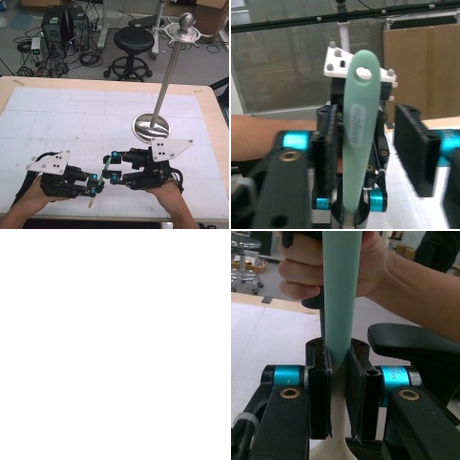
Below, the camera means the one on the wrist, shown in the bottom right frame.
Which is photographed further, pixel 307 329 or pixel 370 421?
pixel 307 329

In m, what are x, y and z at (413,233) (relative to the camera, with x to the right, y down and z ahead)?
(1.026, -1.708, 3.686)

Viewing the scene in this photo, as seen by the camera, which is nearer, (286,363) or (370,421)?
(370,421)

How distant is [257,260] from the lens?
8.771 ft

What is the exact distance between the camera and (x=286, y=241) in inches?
5.52

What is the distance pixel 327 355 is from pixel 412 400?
34 mm

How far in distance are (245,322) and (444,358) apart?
1.110 ft

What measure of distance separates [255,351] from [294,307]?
220mm

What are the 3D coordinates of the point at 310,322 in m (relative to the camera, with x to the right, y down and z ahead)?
(-0.073, -0.046, 0.466)

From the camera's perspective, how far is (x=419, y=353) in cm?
36.2

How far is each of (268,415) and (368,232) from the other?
0.148 m

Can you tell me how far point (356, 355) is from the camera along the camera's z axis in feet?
0.298

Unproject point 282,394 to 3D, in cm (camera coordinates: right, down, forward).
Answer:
(-1.9, 1.5, 6.7)

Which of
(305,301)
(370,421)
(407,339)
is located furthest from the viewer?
(407,339)

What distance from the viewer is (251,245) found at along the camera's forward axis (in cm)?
196.9

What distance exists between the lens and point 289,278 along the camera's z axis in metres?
0.177

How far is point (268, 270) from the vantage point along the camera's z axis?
111.18 inches

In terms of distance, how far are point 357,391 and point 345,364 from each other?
1.9 centimetres

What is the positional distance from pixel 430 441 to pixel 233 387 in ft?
0.870

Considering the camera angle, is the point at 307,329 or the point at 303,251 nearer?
the point at 303,251

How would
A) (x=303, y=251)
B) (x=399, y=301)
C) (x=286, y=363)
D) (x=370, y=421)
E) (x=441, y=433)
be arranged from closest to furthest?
(x=441, y=433) → (x=370, y=421) → (x=303, y=251) → (x=399, y=301) → (x=286, y=363)

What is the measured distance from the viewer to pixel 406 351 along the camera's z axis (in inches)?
14.18

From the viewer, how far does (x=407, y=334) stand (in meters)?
0.393
